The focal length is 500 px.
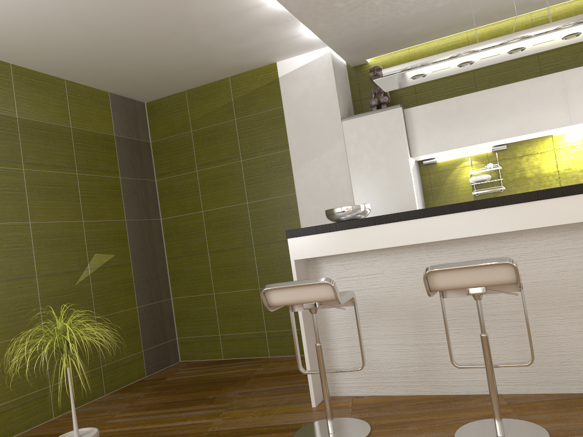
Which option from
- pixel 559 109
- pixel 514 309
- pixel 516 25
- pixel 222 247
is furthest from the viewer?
pixel 222 247

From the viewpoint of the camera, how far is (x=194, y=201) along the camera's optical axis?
16.9 ft

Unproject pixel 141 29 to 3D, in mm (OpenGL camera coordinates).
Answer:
(-1099, 1382, -3698)

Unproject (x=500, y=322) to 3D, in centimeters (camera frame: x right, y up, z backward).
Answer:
(122, -61, -294)

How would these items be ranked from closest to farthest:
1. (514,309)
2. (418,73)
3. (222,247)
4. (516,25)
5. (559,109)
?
1. (514,309)
2. (418,73)
3. (559,109)
4. (516,25)
5. (222,247)

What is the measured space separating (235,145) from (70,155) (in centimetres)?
149

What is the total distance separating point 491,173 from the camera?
444 centimetres

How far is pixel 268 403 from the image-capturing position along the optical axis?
341 centimetres

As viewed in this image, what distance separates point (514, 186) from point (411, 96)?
1233mm

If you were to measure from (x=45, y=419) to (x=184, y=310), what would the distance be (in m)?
1.73

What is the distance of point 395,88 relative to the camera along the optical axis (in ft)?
11.3

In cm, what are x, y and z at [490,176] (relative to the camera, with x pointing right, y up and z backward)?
(171, 36, -434)

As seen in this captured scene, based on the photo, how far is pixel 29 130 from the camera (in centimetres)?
400

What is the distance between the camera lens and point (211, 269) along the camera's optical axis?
16.7 feet

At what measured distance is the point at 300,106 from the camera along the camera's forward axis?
466 centimetres

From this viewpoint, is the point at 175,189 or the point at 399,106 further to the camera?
the point at 175,189

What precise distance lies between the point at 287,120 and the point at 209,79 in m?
0.92

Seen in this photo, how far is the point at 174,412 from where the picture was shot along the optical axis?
11.5 ft

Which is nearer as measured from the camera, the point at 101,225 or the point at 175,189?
the point at 101,225

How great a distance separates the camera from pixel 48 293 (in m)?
3.93

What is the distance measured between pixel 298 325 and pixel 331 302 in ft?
6.18

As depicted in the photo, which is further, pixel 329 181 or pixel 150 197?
pixel 150 197

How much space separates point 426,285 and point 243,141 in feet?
9.88
